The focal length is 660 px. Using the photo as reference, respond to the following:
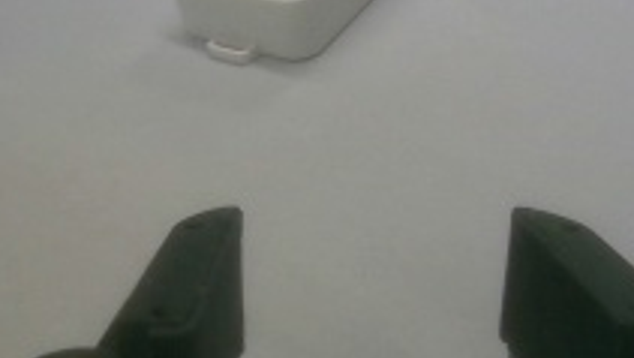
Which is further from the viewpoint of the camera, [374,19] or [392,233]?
[374,19]

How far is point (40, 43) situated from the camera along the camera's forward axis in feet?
0.971

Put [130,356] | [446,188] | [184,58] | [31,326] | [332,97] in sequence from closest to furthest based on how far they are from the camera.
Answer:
[130,356]
[31,326]
[446,188]
[332,97]
[184,58]

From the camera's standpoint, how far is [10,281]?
0.200 m

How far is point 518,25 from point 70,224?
0.651ft

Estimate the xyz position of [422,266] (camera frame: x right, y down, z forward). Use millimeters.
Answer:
(32, 26, 195)

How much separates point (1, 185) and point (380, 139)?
0.136m

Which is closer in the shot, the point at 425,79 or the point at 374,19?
the point at 425,79

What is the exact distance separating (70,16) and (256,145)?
0.136 m

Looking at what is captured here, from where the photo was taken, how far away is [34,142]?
0.246 metres

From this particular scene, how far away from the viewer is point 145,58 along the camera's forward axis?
282mm

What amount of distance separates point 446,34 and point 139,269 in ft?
0.537

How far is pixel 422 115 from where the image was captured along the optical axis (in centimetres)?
24.5

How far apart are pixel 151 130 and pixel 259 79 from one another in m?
0.049

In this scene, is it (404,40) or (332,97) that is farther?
(404,40)

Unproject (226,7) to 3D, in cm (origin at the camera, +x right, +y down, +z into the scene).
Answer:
(-3.7, -7.1, 27.4)

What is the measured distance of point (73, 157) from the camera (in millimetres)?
239

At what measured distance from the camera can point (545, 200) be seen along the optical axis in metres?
0.212

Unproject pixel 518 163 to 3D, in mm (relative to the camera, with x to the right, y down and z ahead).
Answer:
(69, -5, 224)

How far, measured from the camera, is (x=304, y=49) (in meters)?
0.271

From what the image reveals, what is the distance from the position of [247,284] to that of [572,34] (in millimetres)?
178

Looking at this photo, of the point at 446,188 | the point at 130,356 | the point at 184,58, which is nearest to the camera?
the point at 130,356

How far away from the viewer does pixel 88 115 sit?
0.841 ft
